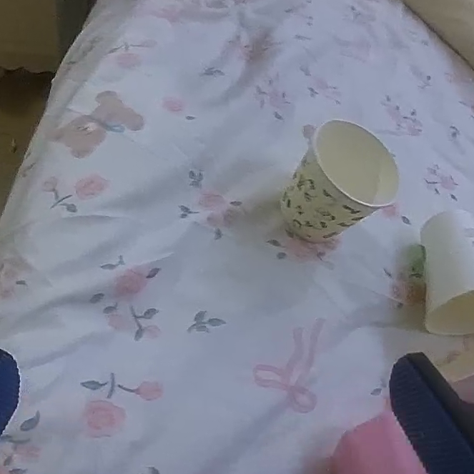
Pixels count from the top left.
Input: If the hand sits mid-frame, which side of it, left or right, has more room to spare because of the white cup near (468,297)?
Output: left
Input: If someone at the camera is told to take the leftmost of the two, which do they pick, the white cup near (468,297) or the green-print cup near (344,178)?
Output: the green-print cup
